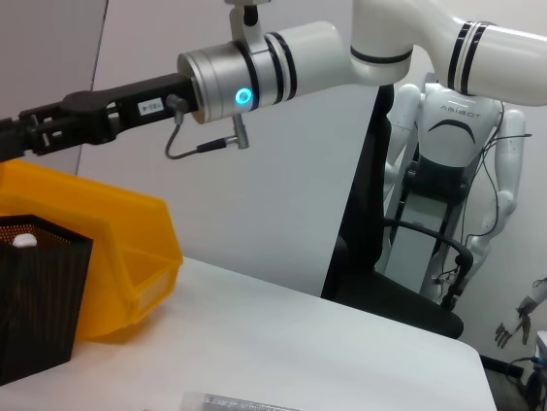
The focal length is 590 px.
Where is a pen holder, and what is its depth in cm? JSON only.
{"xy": [34, 292], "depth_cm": 44.4}
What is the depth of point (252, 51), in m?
0.481
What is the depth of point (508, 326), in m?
2.613
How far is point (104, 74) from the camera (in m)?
0.870
